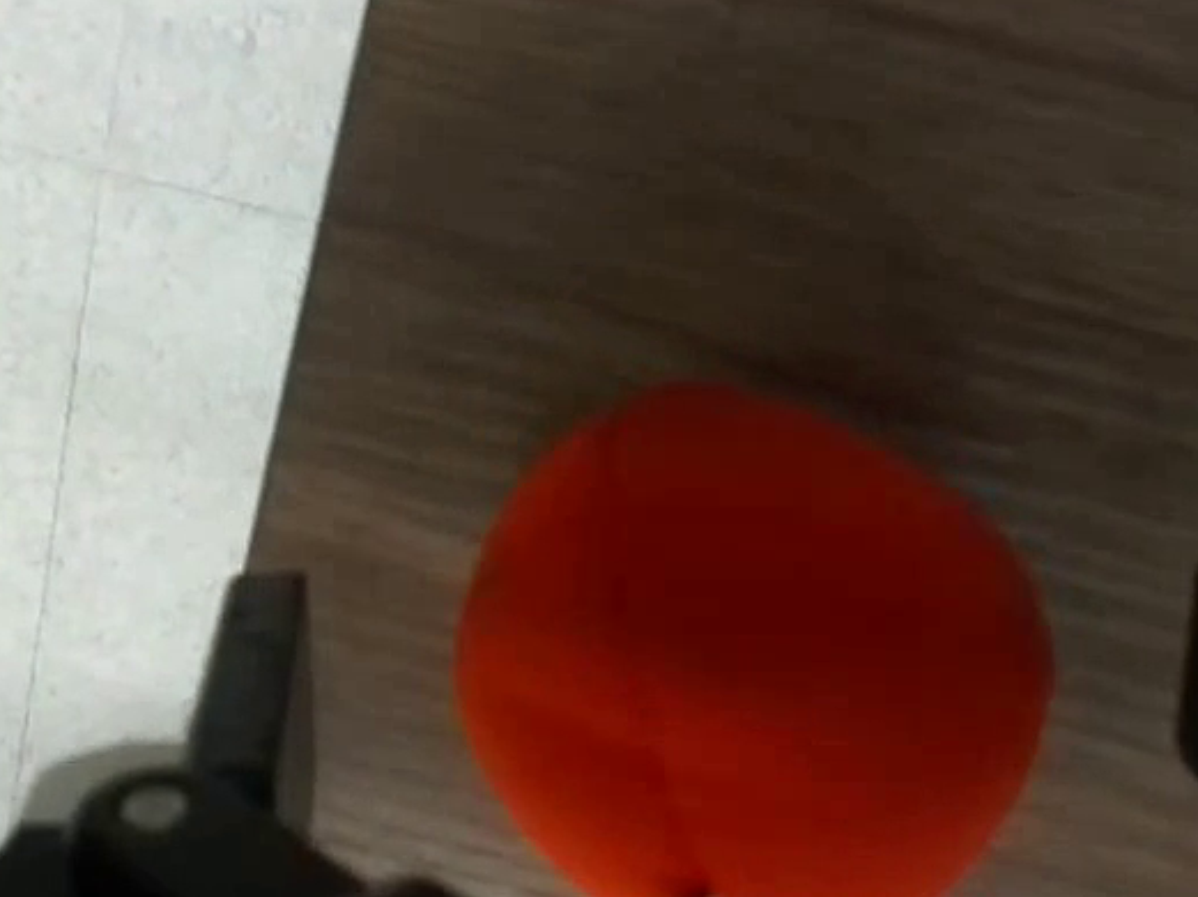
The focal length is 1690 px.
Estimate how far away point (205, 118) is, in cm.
81.5
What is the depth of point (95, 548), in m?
0.923
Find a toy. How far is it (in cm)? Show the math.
Pixel: (750, 672)
Edge pixels: (537, 461), (959, 882)
Size in the image = √((959 − 537)² + (882 − 461)²) = 596 px
True size ≈ 5.1 cm
Depth = focal length × true size / size in the image = 1690 × 5.1 / 596 = 14.5 cm
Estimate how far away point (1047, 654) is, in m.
0.148
